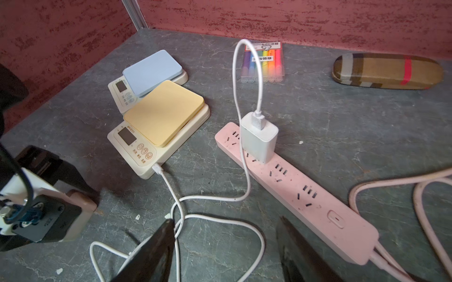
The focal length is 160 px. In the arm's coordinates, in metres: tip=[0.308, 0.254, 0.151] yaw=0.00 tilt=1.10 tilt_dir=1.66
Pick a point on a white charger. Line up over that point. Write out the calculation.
White charger: pixel (259, 139)
Going straight down, the gripper lands at: (242, 246)
Gap right in the image ≈ 0.033 m
Gap up in the image ≈ 0.094 m
Image right, in the arm's axes = (cos(yaw), sin(yaw)) = (cos(0.00), sin(0.00)) = (1.000, 0.000)
Image up, in the arm's axes = (-sin(yaw), cos(yaw)) = (0.000, 1.000)
Move = gap right × image right + gap up × image up = 0.033 × (1.000, 0.000) + 0.094 × (0.000, 1.000) = (0.033, 0.094) m
New position = tip + move = (0.308, 0.254) + (0.033, 0.094) = (0.341, 0.348) m
Length of the move = √(0.033² + 0.094²) = 0.100 m
Lined up to begin with (within 0.02 m)? 0.100 ≥ 0.02, so no
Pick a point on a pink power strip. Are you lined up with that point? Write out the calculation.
Pink power strip: pixel (305, 185)
Going straight down, the gripper lands at: (242, 246)
Gap right in the image ≈ 0.088 m
Gap up in the image ≈ 0.060 m
Image right, in the arm's axes = (cos(yaw), sin(yaw)) = (cos(0.00), sin(0.00)) = (1.000, 0.000)
Image up, in the arm's axes = (-sin(yaw), cos(yaw)) = (0.000, 1.000)
Move = gap right × image right + gap up × image up = 0.088 × (1.000, 0.000) + 0.060 × (0.000, 1.000) = (0.088, 0.060) m
New position = tip + move = (0.308, 0.254) + (0.088, 0.060) = (0.396, 0.314) m
Length of the move = √(0.088² + 0.060²) = 0.107 m
Lined up (within 0.02 m)? 0.107 ≥ 0.02, so no
